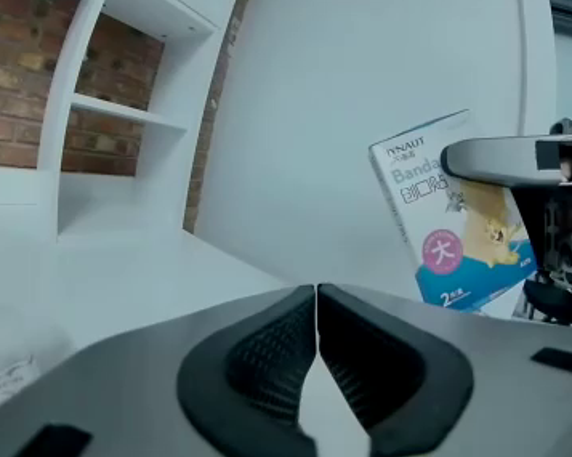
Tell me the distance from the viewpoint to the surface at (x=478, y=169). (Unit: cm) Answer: 12.2 cm.
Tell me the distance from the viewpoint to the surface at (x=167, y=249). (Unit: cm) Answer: 47.2 cm.
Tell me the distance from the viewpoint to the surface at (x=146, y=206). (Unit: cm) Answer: 62.5 cm.
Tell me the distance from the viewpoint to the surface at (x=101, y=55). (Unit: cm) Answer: 47.6 cm.
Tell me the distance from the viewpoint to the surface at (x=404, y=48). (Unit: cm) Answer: 53.0 cm.
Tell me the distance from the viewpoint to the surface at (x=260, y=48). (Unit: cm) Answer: 76.6 cm.
